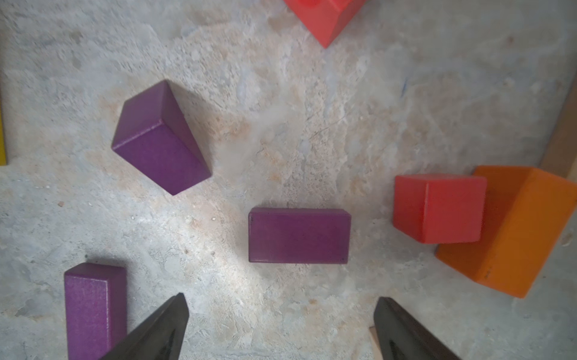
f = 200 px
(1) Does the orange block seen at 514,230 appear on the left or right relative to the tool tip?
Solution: right
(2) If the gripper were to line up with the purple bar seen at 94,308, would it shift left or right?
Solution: left
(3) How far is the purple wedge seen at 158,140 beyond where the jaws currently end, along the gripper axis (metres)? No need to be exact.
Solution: 0.04 m
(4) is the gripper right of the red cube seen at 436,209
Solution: no
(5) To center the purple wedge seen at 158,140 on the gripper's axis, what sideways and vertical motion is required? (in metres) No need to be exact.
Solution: left 0.06 m, up 0.06 m
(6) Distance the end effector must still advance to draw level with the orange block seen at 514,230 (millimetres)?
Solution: 20 mm
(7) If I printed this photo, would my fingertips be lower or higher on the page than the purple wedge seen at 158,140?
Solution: lower
